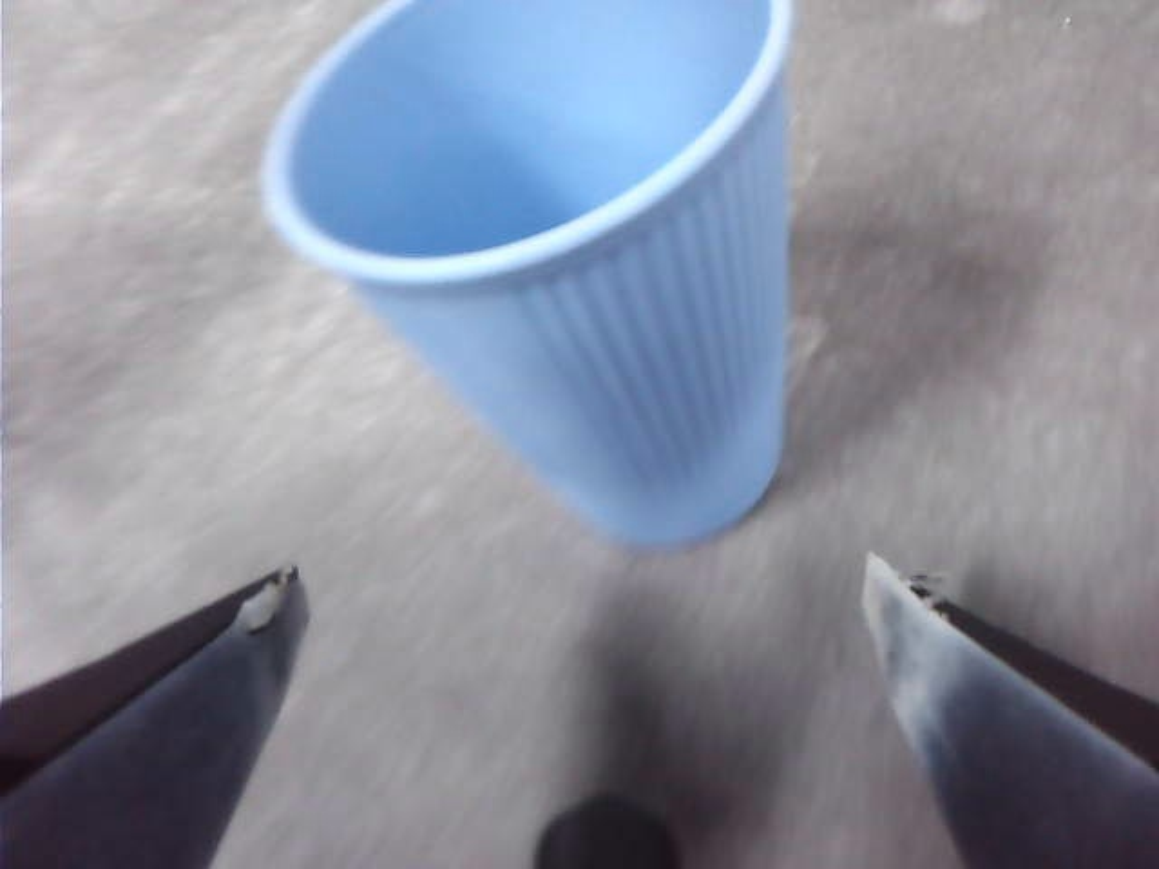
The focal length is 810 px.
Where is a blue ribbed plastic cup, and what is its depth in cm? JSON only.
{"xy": [540, 181], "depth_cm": 17.8}
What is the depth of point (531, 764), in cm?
17.4
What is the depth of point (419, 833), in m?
0.172
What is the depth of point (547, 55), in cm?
15.8
